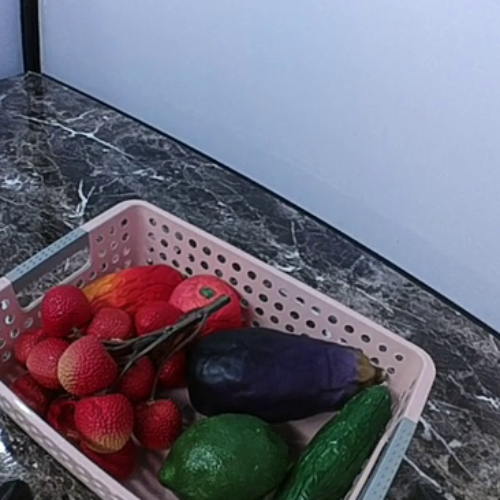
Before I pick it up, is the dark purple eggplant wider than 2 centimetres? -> yep
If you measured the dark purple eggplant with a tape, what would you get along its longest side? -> Roughly 12.7 centimetres at its longest.
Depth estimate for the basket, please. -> 42.4 centimetres or so.
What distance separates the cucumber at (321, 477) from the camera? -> Depth: 27.5 centimetres.
